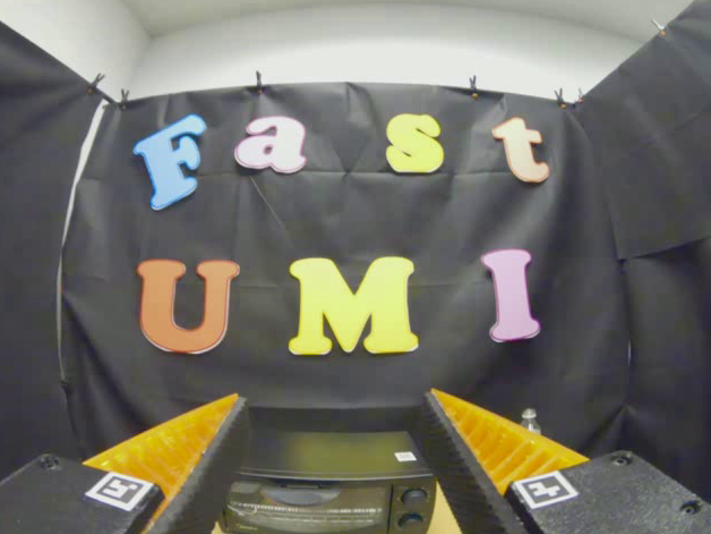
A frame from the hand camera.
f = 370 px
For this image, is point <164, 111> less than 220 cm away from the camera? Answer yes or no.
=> yes
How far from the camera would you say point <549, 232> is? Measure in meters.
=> 1.127 m
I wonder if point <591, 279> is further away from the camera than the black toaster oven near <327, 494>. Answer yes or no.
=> yes
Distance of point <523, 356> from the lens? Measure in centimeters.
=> 99.4 cm
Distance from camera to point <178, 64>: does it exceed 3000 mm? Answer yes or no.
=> no
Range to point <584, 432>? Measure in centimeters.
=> 90.9 cm
